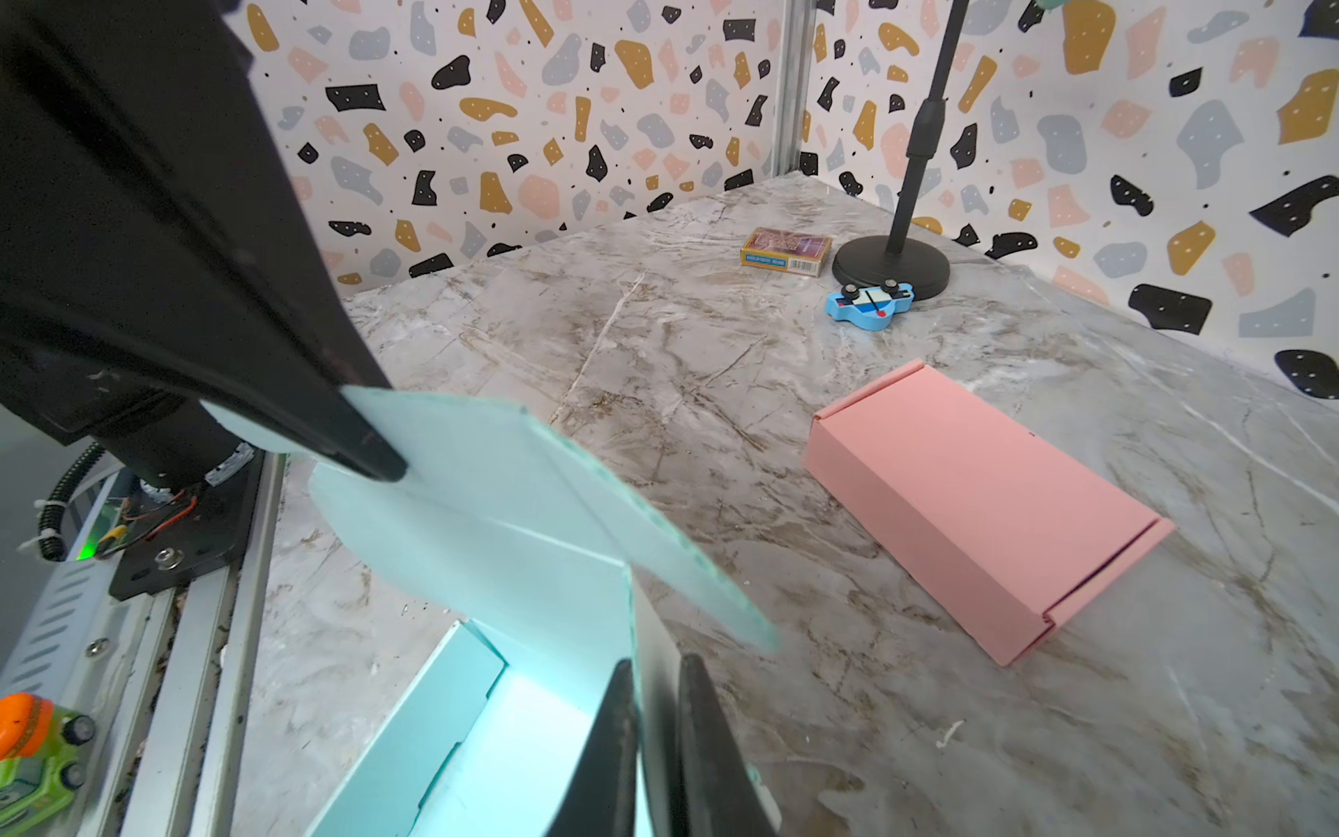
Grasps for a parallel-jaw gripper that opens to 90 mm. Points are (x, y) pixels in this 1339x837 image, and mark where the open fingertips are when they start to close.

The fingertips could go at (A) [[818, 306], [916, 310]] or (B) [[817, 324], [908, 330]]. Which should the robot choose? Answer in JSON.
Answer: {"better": "A", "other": "slips"}

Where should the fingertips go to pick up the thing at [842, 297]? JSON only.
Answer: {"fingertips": [[817, 311], [918, 316]]}

